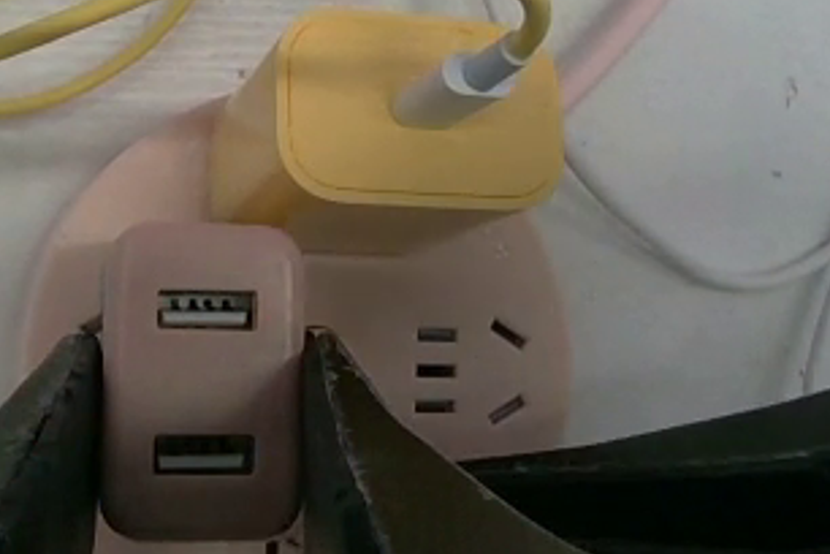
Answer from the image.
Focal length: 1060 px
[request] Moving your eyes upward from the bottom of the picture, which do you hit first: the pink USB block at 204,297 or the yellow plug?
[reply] the pink USB block
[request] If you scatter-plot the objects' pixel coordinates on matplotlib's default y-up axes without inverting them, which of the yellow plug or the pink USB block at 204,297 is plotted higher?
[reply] the pink USB block
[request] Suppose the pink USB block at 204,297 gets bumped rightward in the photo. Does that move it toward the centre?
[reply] yes
